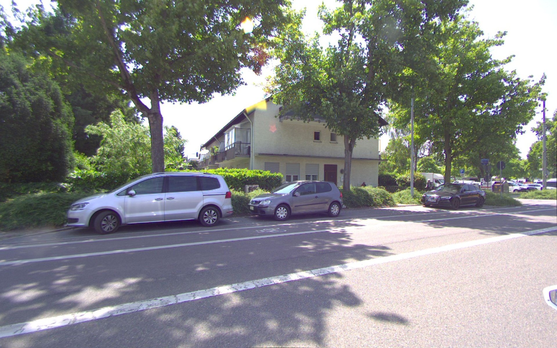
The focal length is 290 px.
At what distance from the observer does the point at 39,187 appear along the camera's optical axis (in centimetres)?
1206

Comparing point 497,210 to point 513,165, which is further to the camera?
point 513,165

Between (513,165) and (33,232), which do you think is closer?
(33,232)

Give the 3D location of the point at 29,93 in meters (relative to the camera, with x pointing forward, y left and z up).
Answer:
(12.02, 10.58, 3.32)

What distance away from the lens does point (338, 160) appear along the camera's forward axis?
25120 millimetres

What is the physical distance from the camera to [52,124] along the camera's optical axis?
12555mm

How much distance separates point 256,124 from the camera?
2231 centimetres

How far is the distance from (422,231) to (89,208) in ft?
30.1

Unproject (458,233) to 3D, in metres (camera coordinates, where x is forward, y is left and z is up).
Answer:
(7.64, -4.77, -1.48)

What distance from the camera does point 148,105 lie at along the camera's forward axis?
11.4m

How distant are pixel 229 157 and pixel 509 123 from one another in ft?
74.9

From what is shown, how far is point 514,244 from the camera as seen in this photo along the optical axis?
644cm

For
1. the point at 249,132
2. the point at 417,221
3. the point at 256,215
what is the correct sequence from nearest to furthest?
the point at 417,221 → the point at 256,215 → the point at 249,132

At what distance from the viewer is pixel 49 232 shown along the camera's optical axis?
7749 millimetres

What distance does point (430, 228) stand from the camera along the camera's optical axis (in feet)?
27.3

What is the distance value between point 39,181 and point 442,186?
71.5 feet

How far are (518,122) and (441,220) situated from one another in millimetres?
17633

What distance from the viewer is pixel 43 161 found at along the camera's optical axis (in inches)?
499

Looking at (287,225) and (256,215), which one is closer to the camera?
(287,225)

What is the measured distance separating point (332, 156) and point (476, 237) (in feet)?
56.8

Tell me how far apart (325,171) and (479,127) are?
1214 centimetres

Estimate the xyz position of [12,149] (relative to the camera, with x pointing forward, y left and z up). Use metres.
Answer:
(11.52, 10.83, 1.04)

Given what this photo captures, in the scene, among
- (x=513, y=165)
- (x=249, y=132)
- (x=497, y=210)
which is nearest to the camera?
(x=497, y=210)
